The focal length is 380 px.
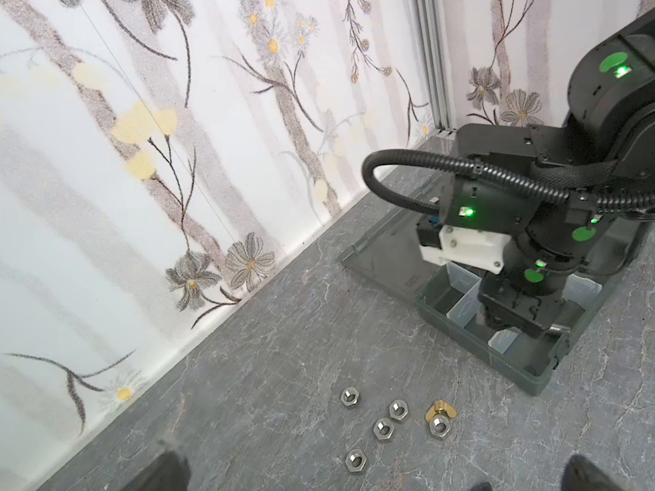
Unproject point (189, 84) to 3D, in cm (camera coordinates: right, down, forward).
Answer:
(-19.8, -22.2, 58.3)

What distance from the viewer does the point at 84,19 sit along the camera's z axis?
1.623 feet

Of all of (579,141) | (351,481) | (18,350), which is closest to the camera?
(579,141)

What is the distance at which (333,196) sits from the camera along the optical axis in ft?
2.635

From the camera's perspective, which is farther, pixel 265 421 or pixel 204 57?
pixel 204 57

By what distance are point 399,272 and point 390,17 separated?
0.504 meters

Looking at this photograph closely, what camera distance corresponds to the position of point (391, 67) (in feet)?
2.639

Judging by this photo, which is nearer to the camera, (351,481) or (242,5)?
(351,481)

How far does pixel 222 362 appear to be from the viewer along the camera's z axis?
1.999 feet

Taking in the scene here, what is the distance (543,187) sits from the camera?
21.6 cm

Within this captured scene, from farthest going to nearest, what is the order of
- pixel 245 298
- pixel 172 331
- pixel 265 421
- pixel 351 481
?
pixel 245 298
pixel 172 331
pixel 265 421
pixel 351 481

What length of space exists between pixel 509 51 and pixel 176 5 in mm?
596

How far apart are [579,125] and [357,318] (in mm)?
408

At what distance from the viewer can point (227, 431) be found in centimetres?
52.1

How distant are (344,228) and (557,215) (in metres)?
0.515

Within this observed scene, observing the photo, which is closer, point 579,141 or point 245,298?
point 579,141

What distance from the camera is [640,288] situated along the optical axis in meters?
0.453

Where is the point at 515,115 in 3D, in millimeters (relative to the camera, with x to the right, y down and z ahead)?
(411, -265, 780)

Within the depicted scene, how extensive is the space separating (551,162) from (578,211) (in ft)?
0.115

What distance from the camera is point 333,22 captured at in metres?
0.691

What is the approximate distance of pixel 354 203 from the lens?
2.669 feet

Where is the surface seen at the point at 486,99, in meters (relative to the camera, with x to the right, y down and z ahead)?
(0.360, -0.306, 0.812)

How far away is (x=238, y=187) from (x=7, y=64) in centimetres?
30.7
